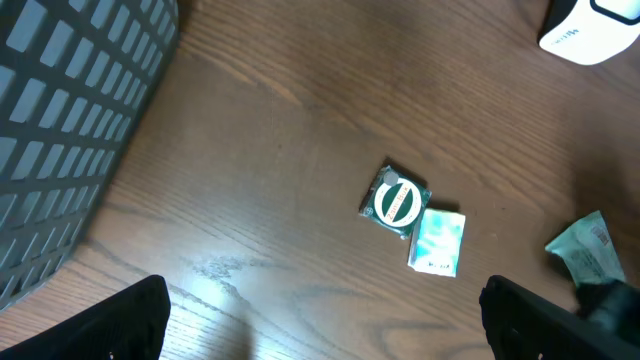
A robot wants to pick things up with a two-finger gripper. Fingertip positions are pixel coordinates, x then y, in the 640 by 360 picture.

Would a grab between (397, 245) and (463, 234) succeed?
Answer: Yes

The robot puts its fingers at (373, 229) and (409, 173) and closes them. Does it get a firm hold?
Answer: Yes

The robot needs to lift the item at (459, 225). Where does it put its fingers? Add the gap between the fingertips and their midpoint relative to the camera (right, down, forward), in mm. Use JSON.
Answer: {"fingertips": [[390, 243], [435, 195]], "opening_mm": 82, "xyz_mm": [111, 47, 397]}

